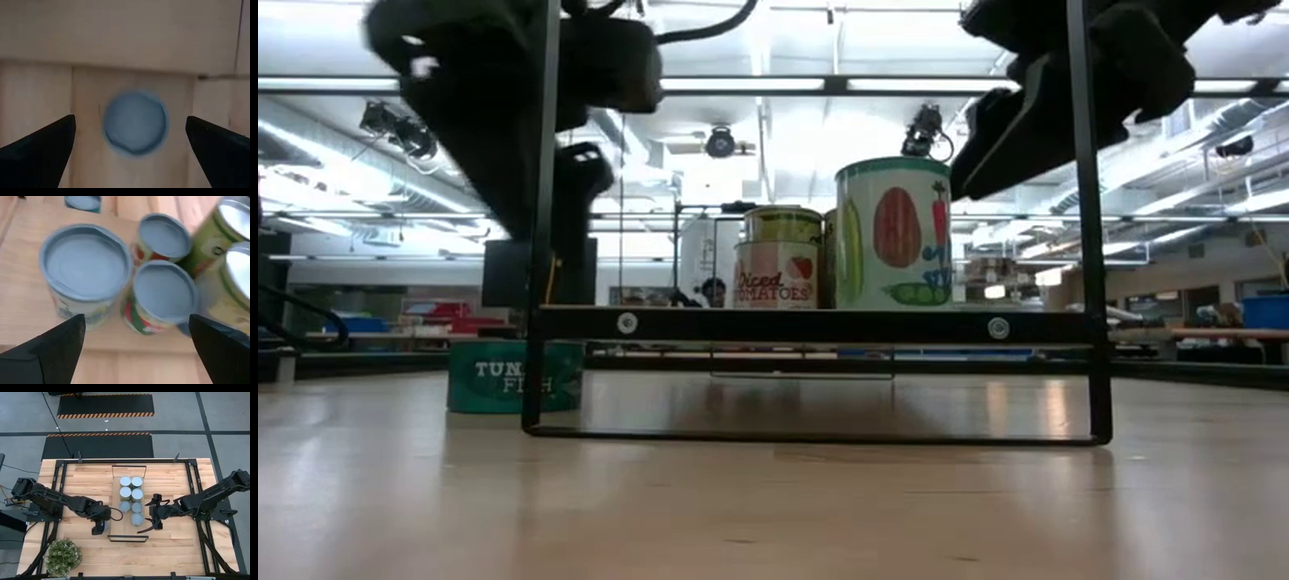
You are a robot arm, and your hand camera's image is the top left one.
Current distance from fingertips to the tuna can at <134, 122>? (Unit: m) About 0.061 m.
